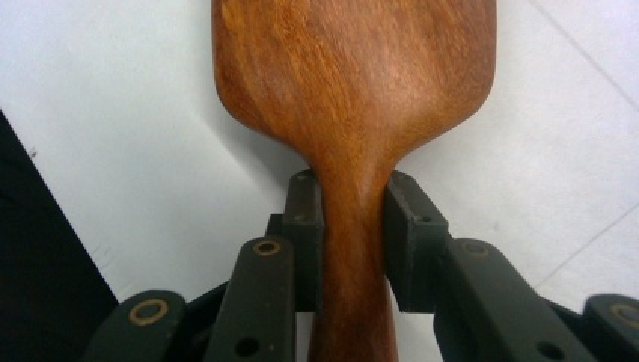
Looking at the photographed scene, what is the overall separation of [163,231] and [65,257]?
0.038 metres

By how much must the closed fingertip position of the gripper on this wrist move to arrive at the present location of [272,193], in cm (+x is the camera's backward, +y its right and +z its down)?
(-1.0, -2.6, -0.2)

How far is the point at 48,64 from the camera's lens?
0.132 meters

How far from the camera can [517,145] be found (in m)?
0.124

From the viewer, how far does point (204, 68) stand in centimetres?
13.0

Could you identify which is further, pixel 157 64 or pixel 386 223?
pixel 157 64

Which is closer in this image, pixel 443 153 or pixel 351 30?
pixel 351 30

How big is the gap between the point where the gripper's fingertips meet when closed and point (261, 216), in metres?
0.032

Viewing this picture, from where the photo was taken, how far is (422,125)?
8.2 centimetres

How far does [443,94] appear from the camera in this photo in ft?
0.263

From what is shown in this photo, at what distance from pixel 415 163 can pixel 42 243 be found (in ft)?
0.467

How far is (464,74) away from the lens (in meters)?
0.081

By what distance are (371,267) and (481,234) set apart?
60 millimetres

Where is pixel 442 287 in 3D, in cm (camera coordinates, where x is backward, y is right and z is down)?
(-6.8, 2.6, 2.2)

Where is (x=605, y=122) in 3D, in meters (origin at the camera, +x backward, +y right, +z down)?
(-0.124, 0.109, -0.022)

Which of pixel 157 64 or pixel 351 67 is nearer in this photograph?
pixel 351 67

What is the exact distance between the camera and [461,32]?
0.079 meters

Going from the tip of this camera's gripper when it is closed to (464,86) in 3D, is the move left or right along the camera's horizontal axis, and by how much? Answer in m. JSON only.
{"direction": "right", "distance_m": 0.027}

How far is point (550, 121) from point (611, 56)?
37 mm

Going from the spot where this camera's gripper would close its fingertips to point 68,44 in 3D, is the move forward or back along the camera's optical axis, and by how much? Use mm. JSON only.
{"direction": "forward", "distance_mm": 20}

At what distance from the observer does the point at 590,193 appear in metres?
0.120

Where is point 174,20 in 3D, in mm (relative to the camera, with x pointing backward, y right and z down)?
(-134, -59, -66)

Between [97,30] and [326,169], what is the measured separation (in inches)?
4.77

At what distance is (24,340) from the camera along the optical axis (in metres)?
0.117

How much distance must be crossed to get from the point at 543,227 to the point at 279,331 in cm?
11.3
